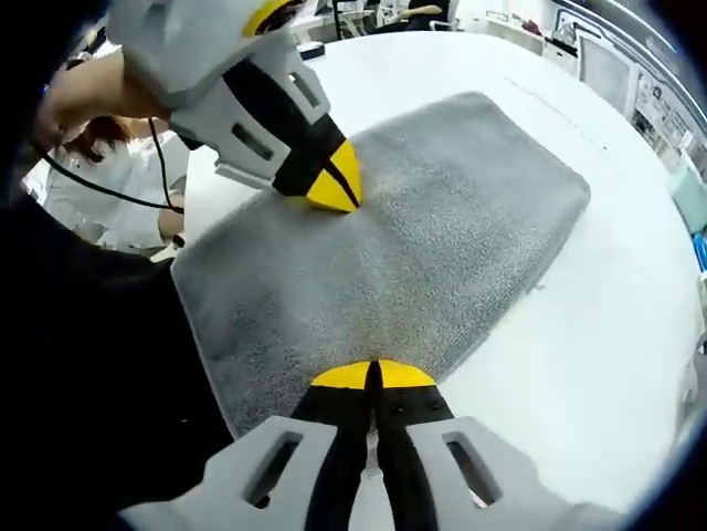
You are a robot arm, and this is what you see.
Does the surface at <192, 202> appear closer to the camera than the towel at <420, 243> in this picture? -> no
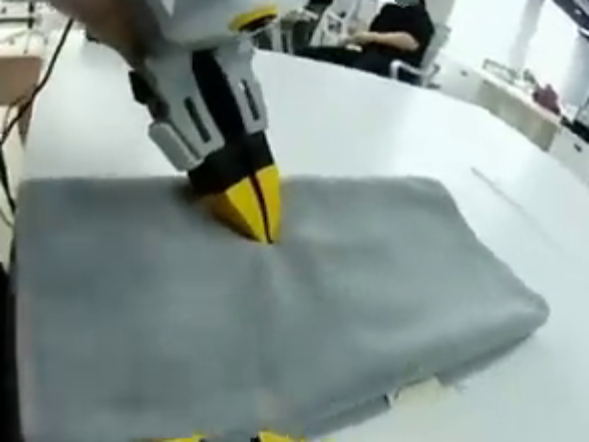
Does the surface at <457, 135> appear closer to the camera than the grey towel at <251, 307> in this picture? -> no
